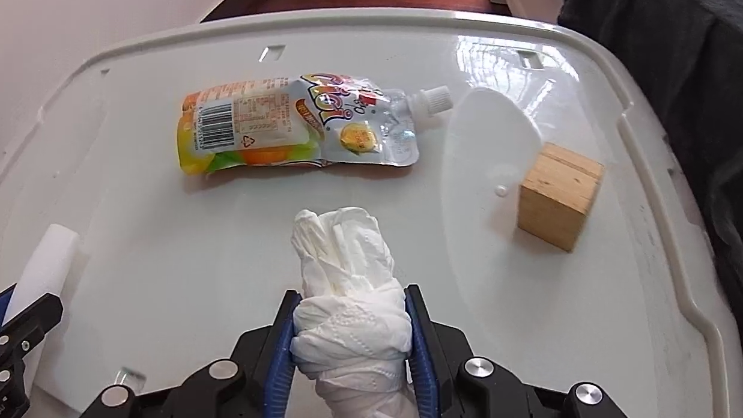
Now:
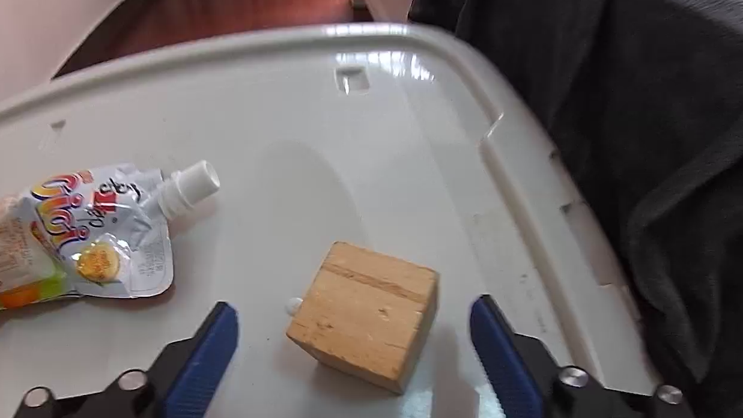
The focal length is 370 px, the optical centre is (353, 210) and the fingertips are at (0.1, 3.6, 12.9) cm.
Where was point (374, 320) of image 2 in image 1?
[572, 184]
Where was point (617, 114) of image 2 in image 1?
[708, 115]
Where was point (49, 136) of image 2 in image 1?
[268, 54]
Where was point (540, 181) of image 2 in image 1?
[655, 151]
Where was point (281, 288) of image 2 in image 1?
[493, 179]
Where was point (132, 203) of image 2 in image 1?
[386, 103]
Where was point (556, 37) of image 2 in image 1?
[673, 55]
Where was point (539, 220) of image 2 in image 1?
[654, 174]
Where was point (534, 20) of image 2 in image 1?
[659, 39]
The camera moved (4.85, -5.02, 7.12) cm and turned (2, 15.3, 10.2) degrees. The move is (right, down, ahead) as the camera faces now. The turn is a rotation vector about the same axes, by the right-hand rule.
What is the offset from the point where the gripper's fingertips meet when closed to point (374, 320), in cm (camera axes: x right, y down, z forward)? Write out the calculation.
Match in image 1: (572, 184)
Lens distortion: too large to triangulate
Estimated depth: about 9.7 cm
Right of the camera = (x - centre x) * depth / focal length = (374 - 353) * 9.7 / 370 = 0.6 cm
Down from the camera = (y - centre y) * depth / focal length = (320 - 210) * 9.7 / 370 = 2.9 cm
Offset = (right, down, depth) - fingertips = (0.6, 2.9, 9.7) - (0.1, 3.6, 12.9) = (0.5, -0.7, -3.2) cm
Between the fingers? maybe
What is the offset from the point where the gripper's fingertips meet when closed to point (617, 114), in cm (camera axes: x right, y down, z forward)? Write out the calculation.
Match in image 1: (708, 115)
Lens distortion: too large to triangulate
Estimated depth: about 15.0 cm
Right of the camera: about 13.6 cm
Down from the camera: about -5.0 cm
Offset = (right, down, depth) - fingertips = (13.6, -5.0, 15.0) - (0.1, 3.6, 12.9) = (13.5, -8.6, 2.1) cm
Between the fingers? no
